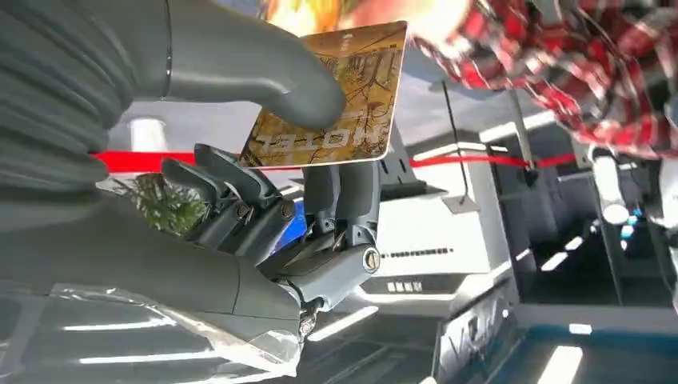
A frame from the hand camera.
Q1. Measure the spot at (384, 225) to the spot at (168, 226), straight line. [feet]
A1. approx. 10.7 feet

Q2. Find the depth of the spot at (599, 166). [feet]
A2. approx. 4.9 feet

Q3. i need the depth for the spot at (612, 196)
[feet]
A3. approx. 4.9 feet

Q4. Tell me how far it is between the spot at (612, 196) and the spot at (616, 170). [feet]
A4. approx. 0.4 feet

Q5. If you measured from the camera, would the spot at (616, 170) or the spot at (384, 225) be closer?
A5. the spot at (616, 170)

Q6. How far from the camera would you say the spot at (168, 226) is (feet)?
A6. approx. 8.8 feet

